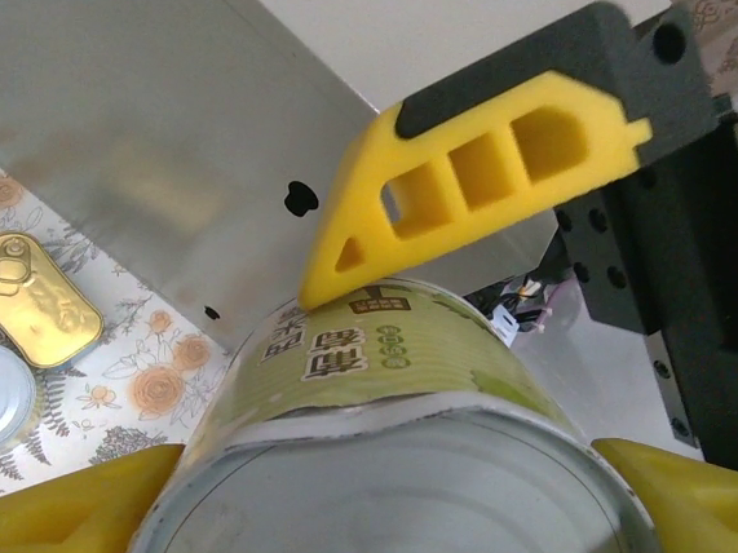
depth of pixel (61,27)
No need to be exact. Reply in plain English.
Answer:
I'd say 215 millimetres.
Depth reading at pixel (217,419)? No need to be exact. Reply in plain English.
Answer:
72 millimetres, roughly.
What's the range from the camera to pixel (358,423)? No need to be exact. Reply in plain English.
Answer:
Its depth is about 60 millimetres.
